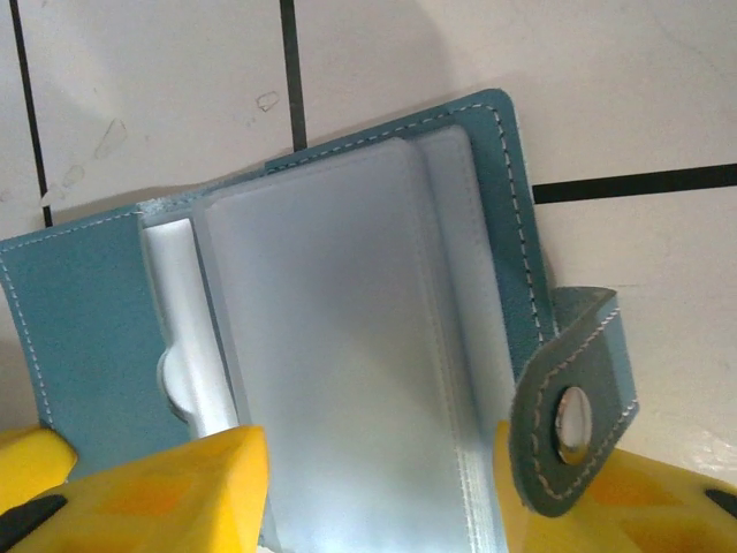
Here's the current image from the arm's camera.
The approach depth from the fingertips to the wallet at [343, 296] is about 2.2 centimeters.
